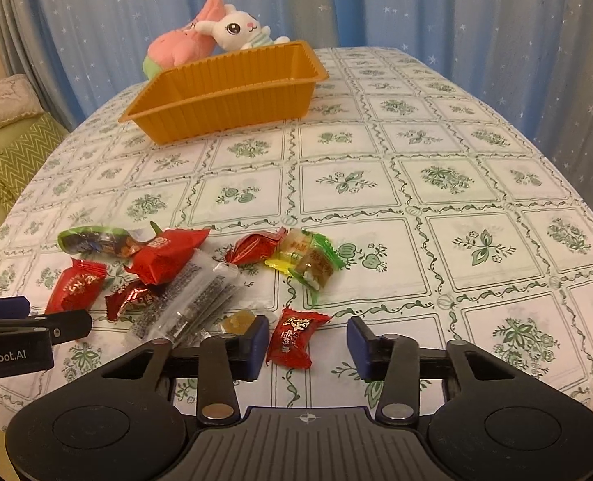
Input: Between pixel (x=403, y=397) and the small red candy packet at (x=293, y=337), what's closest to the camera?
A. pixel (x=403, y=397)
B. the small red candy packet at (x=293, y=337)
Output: A. pixel (x=403, y=397)
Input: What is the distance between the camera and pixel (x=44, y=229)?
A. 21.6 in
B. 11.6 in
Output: B. 11.6 in
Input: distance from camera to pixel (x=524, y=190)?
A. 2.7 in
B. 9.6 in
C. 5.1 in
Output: B. 9.6 in
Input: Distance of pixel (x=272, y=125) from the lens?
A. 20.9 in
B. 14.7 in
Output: B. 14.7 in
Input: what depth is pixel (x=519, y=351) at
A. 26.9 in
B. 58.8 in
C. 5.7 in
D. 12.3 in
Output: C. 5.7 in
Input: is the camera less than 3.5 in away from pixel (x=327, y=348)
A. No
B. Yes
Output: A. No
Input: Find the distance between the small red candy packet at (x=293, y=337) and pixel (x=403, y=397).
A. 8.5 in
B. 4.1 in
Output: B. 4.1 in
